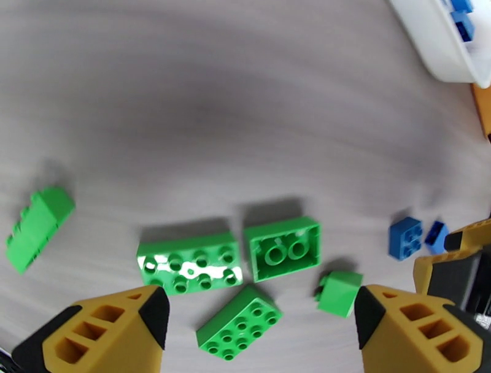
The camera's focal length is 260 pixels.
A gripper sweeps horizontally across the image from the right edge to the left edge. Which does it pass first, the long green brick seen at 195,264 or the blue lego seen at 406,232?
The blue lego
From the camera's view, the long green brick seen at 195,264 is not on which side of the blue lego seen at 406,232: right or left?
Right
